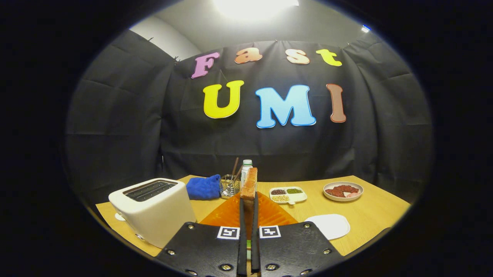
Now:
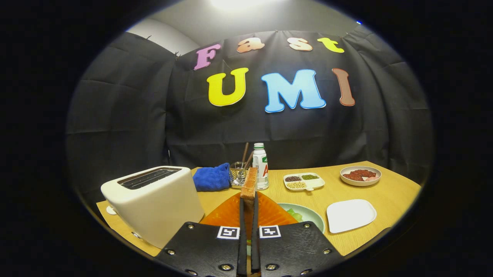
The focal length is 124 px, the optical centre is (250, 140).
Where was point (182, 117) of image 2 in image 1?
[177, 125]
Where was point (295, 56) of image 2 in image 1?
[291, 70]
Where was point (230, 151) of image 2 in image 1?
[221, 162]
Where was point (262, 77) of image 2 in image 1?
[257, 92]
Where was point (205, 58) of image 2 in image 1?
[203, 67]
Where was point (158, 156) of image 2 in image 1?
[152, 162]
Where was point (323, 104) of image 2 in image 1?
[313, 122]
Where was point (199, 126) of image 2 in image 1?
[193, 136]
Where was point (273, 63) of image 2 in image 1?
[268, 76]
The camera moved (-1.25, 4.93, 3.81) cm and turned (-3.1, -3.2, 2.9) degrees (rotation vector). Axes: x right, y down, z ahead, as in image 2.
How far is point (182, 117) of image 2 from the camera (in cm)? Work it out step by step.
Same point in image 1: (177, 125)
Lens distortion: too large to triangulate
Estimated depth ≈ 81.5 cm
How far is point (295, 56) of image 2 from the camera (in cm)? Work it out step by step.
Same point in image 1: (291, 70)
Lens distortion: too large to triangulate
Estimated depth ≈ 59.6 cm
